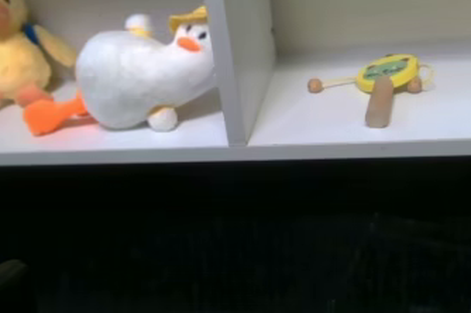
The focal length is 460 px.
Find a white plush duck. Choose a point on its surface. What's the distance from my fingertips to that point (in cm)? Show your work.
Where the fingertips would meet: at (255, 273), depth ≈ 9.9 cm
White plush duck: at (141, 76), depth ≈ 33.8 cm
Forward = object depth - fingertip depth = 33.8 - 9.9 = 23.9 cm
Right of the fingertips ≈ -8.2 cm
Down from the fingertips ≈ -7.0 cm
Total distance = sqrt(forward^2 + right^2 + down^2) = sqrt(23.9^2 + (-8.2)^2 + (-7.0)^2) = 26.2 cm
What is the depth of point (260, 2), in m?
0.392
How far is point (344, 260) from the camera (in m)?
0.334
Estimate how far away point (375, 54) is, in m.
0.442
